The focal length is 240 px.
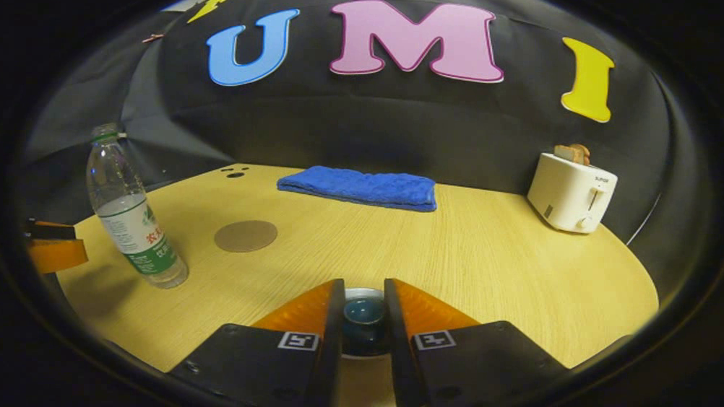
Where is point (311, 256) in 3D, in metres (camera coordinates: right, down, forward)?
(-0.064, 0.077, 0.283)

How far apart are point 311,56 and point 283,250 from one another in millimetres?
493

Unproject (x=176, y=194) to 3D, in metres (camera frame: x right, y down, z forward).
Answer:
(-0.457, -0.022, 0.434)

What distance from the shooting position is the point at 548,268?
0.244 m

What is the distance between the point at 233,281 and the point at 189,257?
97mm

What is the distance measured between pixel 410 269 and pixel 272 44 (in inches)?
25.44

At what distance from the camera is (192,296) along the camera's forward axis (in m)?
0.186

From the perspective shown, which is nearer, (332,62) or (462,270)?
(462,270)

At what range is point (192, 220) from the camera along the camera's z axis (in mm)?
339

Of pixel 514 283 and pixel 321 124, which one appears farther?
pixel 321 124

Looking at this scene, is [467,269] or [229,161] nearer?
[467,269]

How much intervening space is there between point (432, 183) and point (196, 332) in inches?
20.23

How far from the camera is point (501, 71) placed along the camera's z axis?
1.162ft

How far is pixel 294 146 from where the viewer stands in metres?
0.614

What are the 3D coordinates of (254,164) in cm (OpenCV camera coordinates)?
(-35.3, -14.3, 69.0)

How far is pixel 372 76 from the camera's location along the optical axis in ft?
1.463

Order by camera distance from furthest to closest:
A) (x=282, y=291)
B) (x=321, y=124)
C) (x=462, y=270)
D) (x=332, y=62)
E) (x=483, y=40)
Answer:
(x=321, y=124) → (x=332, y=62) → (x=483, y=40) → (x=462, y=270) → (x=282, y=291)

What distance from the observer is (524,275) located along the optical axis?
0.781ft

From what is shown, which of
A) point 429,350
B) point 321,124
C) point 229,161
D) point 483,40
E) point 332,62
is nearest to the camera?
point 429,350

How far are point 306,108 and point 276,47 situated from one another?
0.714ft

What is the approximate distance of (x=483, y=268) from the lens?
0.260m

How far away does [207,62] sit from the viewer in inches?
17.11

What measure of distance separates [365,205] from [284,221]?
0.161 metres
